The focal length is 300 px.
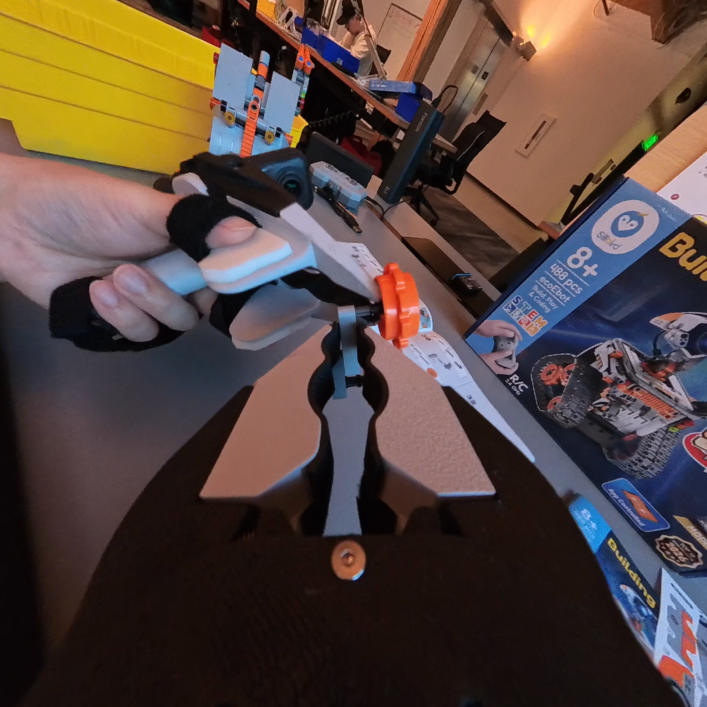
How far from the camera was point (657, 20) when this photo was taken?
161.14 inches

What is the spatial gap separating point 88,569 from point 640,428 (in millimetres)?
428

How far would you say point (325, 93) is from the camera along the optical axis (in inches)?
95.47

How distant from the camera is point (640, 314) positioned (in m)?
0.28

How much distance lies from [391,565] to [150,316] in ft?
0.55

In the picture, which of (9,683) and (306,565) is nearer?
(306,565)

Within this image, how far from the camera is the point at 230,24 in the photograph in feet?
10.47

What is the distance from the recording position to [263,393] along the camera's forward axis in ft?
0.30

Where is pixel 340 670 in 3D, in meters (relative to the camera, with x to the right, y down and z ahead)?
(-0.002, 0.042, 0.039)

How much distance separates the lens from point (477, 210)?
4841 millimetres

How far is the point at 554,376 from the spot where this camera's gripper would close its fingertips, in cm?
29.7

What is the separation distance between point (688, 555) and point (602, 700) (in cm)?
40.5

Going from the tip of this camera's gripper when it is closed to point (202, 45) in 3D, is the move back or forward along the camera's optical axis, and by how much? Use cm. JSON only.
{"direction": "forward", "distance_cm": 26.5}

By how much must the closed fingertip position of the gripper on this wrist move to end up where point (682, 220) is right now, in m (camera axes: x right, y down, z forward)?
(0.275, -0.097, 0.093)

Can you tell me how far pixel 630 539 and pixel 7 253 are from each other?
522 mm

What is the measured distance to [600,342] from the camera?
0.30 m

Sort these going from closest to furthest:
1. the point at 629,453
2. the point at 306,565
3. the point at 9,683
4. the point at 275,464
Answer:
1. the point at 306,565
2. the point at 275,464
3. the point at 9,683
4. the point at 629,453

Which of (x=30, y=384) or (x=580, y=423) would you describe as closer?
(x=30, y=384)

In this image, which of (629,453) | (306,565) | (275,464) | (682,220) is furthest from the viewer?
(629,453)

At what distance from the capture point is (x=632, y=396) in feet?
0.95

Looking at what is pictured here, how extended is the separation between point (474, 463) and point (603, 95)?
25.499ft

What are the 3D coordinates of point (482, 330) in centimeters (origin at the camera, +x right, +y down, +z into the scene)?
(17.0, -3.0, 39.0)

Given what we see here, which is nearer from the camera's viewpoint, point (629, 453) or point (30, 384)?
point (30, 384)

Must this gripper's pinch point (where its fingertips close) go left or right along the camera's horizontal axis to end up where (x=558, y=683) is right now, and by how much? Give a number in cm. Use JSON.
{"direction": "right", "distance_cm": 2.8}

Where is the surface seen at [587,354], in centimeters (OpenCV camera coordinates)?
(24.5, 0.1, 31.0)

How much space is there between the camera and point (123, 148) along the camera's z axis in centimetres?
31.2

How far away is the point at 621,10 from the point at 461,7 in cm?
257.1
